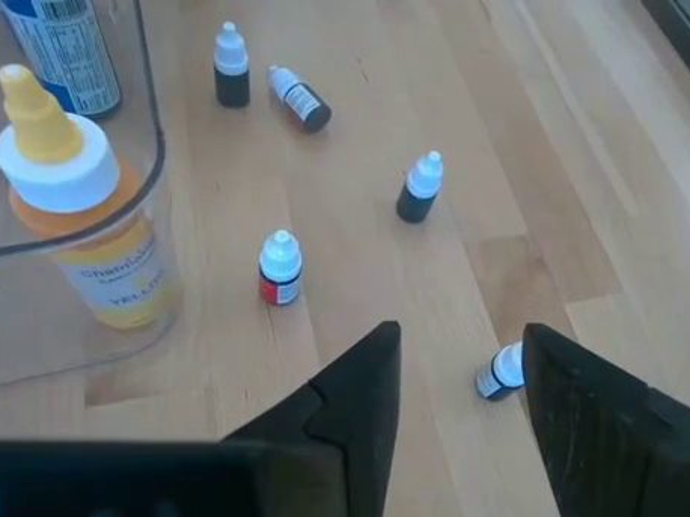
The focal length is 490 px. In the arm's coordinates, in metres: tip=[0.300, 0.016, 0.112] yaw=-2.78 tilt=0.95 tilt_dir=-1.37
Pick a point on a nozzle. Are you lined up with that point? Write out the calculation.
Nozzle: pixel (45, 130)
Spot straight below the gripper: (377, 466)
Gap right in the image ≈ -0.110 m
Gap up in the image ≈ 0.057 m
Image right, in the arm's axes = (cos(yaw), sin(yaw)) = (cos(-2.78), sin(-2.78)) = (-0.935, -0.354)
Image up, in the arm's axes = (-sin(yaw), cos(yaw)) = (0.354, -0.935)
Move = gap right * image right + gap up * image up = -0.110 * (-0.935, -0.354) + 0.057 * (0.354, -0.935) = (0.123, -0.014) m
New position = tip + move = (0.300, 0.016) + (0.123, -0.014) = (0.423, 0.002) m
Length of the move = sqrt(0.123^2 + (-0.014)^2) = 0.124 m
Lined up (within 0.02 m)? 0.124 >= 0.02, so no
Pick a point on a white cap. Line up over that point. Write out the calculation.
White cap: pixel (279, 261)
Spot straight below the gripper: (377, 466)
Gap right in the image ≈ -0.052 m
Gap up in the image ≈ 0.072 m
Image right, in the arm's axes = (cos(yaw), sin(yaw)) = (cos(-2.78), sin(-2.78)) = (-0.935, -0.354)
Image up, in the arm's axes = (-sin(yaw), cos(yaw)) = (0.354, -0.935)
Move = gap right * image right + gap up * image up = -0.052 * (-0.935, -0.354) + 0.072 * (0.354, -0.935) = (0.074, -0.049) m
New position = tip + move = (0.300, 0.016) + (0.074, -0.049) = (0.374, -0.033) m
Length of the move = sqrt(0.074^2 + (-0.049)^2) = 0.089 m
Lined up to begin with (within 0.02 m)? 0.089 >= 0.02, so no
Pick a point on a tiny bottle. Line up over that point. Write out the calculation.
Tiny bottle: pixel (306, 104)
Spot straight below the gripper: (377, 466)
Gap right in the image ≈ -0.055 m
Gap up in the image ≈ 0.190 m
Image right, in the arm's axes = (cos(yaw), sin(yaw)) = (cos(-2.78), sin(-2.78)) = (-0.935, -0.354)
Image up, in the arm's axes = (-sin(yaw), cos(yaw)) = (0.354, -0.935)
Move = gap right * image right + gap up * image up = -0.055 * (-0.935, -0.354) + 0.190 * (0.354, -0.935) = (0.119, -0.158) m
New position = tip + move = (0.300, 0.016) + (0.119, -0.158) = (0.419, -0.142) m
Length of the move = sqrt(0.119^2 + (-0.158)^2) = 0.198 m
Lined up to begin with (within 0.02 m)? 0.198 >= 0.02, so no
